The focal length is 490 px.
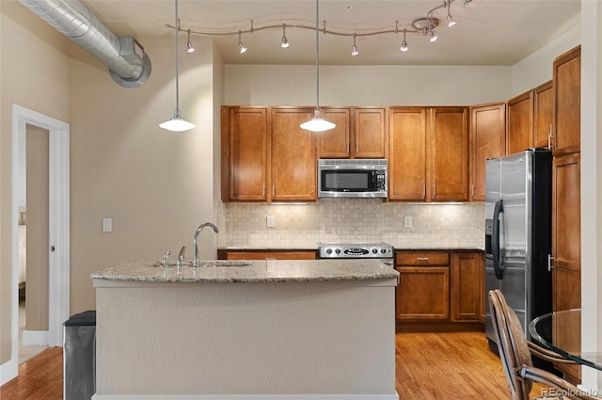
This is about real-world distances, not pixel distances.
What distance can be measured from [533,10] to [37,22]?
4132mm

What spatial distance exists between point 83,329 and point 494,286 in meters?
3.34

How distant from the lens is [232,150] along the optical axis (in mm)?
5180

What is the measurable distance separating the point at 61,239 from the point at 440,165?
3.89 m

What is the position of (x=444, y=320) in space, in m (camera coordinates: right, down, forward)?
(1.48, 1.24, 5.03)

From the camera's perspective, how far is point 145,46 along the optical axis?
4.64 m

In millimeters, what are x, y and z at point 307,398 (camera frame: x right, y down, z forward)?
(38, 1228, 3020)

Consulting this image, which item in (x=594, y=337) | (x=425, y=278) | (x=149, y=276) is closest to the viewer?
(x=594, y=337)

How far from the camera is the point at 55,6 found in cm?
315

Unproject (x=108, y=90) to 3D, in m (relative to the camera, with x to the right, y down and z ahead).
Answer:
(-1.83, -1.04, 4.65)

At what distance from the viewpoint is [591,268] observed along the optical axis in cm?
300

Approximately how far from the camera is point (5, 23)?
3.67 meters

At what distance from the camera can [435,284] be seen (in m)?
5.00

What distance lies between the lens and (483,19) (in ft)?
13.8

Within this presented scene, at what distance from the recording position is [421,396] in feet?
11.0

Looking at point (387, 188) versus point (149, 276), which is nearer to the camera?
point (149, 276)

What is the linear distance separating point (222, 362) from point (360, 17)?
9.78ft

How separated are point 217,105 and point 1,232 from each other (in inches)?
89.6

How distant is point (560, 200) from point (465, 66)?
8.23 feet

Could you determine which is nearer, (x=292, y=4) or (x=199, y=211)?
(x=292, y=4)

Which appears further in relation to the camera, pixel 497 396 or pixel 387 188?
pixel 387 188

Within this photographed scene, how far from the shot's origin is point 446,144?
526 cm

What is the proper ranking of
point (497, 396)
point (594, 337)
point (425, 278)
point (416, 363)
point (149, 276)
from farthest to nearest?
point (425, 278) → point (416, 363) → point (497, 396) → point (149, 276) → point (594, 337)
